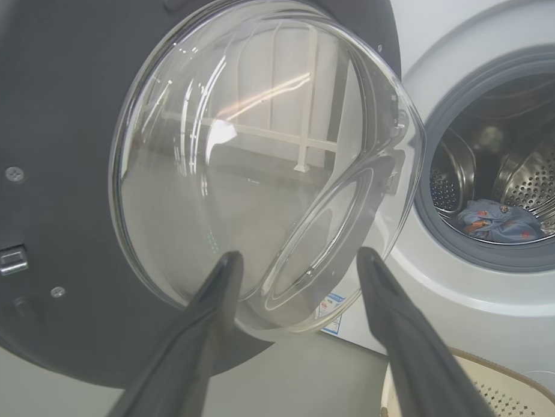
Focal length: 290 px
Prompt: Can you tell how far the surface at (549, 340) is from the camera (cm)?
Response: I'd estimate 44.0 centimeters.

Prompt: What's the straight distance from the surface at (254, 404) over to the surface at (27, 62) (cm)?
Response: The distance is about 58.6 centimeters.

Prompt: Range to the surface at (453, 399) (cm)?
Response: 5.1 centimeters or so.

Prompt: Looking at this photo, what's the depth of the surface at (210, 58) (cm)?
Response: Somewhere near 19.0 centimeters.

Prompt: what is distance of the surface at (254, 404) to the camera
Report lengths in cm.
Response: I'd estimate 53.2 centimeters.

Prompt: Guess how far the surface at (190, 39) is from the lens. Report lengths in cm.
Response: Approximately 18.9 centimeters.

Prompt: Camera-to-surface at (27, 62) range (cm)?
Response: Maybe 14.7 centimeters.

